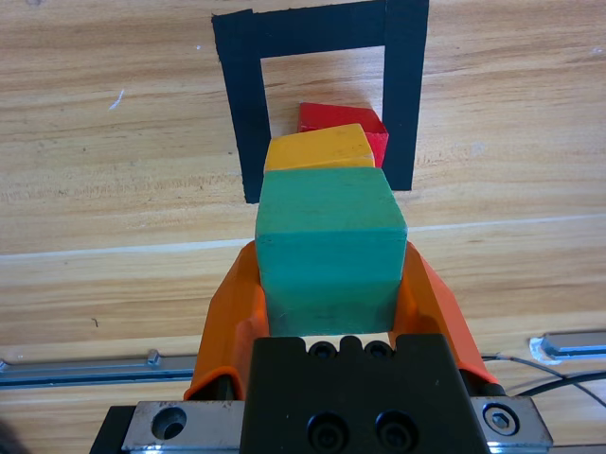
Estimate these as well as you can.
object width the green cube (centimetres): 4.1
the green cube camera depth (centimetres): 10.3
